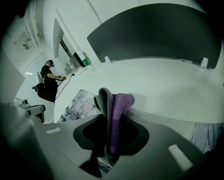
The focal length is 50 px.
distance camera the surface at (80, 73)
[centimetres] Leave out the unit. 60.6
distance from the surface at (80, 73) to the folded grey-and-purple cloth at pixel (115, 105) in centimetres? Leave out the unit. 69.8
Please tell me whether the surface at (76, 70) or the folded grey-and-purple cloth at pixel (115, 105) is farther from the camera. surface at (76, 70)
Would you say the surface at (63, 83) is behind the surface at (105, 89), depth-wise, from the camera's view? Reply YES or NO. YES
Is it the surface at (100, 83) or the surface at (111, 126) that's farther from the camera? surface at (100, 83)
